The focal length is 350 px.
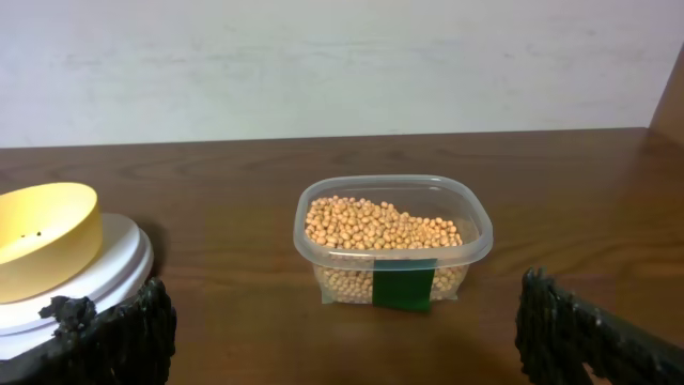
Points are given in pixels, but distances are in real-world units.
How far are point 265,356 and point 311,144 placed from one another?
15.13 inches

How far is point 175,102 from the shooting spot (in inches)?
22.42

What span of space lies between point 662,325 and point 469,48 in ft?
1.375

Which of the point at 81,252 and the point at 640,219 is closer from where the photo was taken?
the point at 81,252

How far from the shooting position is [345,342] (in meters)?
0.270

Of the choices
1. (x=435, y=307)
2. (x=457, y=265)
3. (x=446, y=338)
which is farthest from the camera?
(x=435, y=307)

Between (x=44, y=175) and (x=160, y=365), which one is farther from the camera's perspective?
(x=44, y=175)

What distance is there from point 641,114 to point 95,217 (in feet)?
2.645

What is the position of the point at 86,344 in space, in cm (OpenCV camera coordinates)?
(-5.0, 3.1, 6.8)

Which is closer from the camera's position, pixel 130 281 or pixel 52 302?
pixel 52 302

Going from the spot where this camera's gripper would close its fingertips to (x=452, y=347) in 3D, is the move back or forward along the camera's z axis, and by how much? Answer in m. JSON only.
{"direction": "forward", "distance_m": 0.168}

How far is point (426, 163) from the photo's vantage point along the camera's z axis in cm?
52.0

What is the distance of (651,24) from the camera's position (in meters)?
0.517

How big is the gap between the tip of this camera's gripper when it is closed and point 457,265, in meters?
0.177

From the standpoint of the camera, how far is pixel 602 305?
0.289 metres

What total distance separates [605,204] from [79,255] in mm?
547

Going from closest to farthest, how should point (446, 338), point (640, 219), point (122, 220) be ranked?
1. point (446, 338)
2. point (122, 220)
3. point (640, 219)

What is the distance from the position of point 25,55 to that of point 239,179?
38.9cm

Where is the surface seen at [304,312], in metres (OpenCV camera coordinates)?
(-0.030, 0.104, 0.296)

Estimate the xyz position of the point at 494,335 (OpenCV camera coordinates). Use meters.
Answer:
(0.121, 0.113, 0.269)

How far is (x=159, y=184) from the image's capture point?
1.634ft

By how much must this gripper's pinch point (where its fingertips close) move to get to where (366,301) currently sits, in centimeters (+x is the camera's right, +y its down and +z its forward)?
(2.3, 5.6, 19.1)

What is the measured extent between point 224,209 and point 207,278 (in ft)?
0.394

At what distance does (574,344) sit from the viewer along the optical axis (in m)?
0.069

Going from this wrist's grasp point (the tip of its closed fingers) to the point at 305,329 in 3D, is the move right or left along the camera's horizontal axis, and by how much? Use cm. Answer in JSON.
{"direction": "left", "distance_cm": 2.7}

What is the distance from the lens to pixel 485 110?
1.921ft

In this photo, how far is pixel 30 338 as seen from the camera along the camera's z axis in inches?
9.98
